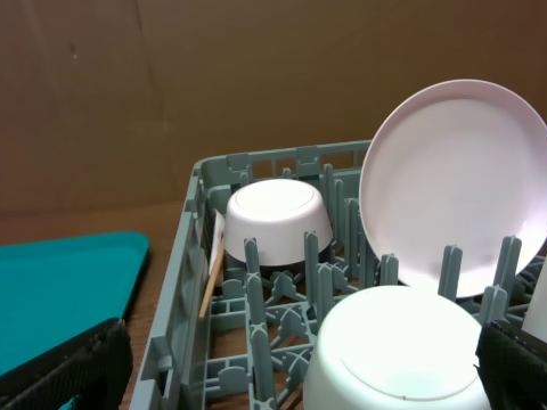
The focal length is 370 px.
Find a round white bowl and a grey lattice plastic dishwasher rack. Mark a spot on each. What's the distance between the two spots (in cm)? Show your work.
Round white bowl: pixel (276, 208), depth ≈ 35.0 cm
Grey lattice plastic dishwasher rack: pixel (187, 379), depth ≈ 23.0 cm
Gap across the image ≈ 11.5 cm
Depth gap = 35.0 - 23.0 = 12.0 cm
Total distance = √(gap across the image² + depth gap²) = √(11.5² + 12.0²) = 16.6 cm
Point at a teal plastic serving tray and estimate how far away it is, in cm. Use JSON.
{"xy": [30, 292], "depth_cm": 41.8}
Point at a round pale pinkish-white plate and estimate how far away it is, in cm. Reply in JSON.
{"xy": [460, 188], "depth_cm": 32.7}
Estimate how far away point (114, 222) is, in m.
0.57
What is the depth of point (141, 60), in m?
0.52
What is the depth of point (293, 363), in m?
0.26
